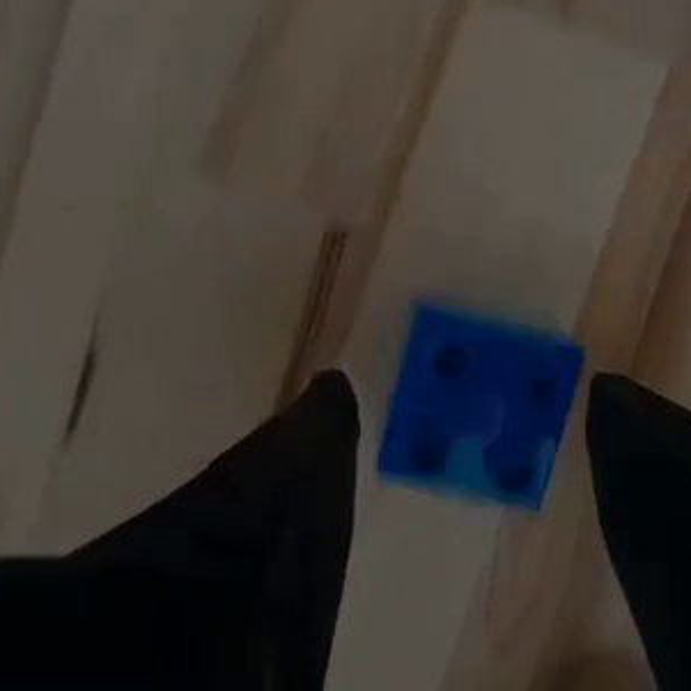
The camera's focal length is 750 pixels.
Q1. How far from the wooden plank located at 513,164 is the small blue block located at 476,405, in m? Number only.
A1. 0.049

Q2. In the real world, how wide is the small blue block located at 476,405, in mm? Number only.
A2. 30

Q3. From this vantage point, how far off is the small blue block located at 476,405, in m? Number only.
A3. 0.128

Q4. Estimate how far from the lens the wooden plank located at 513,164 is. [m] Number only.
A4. 0.147

